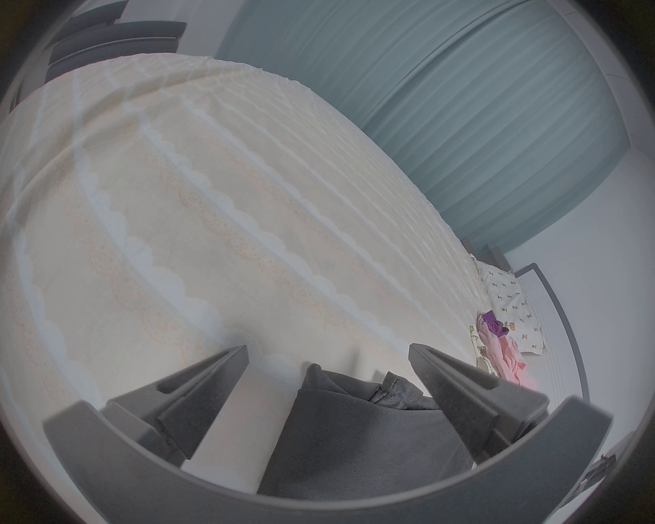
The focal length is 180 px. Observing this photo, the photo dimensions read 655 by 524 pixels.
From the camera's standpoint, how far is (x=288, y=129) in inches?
11.00

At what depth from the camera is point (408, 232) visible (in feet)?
1.209

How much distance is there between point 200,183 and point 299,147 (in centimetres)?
19.5

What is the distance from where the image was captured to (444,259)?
0.479 meters

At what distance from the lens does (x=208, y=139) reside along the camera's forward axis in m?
0.150

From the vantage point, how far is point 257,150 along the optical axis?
19.0cm

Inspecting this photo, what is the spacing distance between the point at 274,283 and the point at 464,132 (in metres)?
1.517

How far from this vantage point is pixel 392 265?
0.809 feet

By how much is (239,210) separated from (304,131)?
29.5 centimetres

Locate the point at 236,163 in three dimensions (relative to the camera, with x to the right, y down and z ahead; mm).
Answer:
(-95, -103, 159)

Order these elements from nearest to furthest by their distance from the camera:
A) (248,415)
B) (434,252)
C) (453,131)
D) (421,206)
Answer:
1. (248,415)
2. (434,252)
3. (421,206)
4. (453,131)

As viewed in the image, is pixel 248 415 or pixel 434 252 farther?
pixel 434 252

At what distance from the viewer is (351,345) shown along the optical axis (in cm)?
13.9

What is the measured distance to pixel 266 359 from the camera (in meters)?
0.097

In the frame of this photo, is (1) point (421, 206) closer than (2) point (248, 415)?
No

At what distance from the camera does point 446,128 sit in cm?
88.4

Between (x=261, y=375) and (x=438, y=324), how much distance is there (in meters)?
0.281

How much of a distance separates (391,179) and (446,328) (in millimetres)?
490

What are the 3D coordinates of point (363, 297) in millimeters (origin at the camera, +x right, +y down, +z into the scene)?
(38, 36, 177)

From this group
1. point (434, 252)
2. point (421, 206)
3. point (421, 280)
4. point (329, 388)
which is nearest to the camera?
point (329, 388)

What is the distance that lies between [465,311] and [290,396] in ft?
1.670

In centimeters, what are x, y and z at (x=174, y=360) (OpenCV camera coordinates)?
(-7.9, 5.1, 6.7)
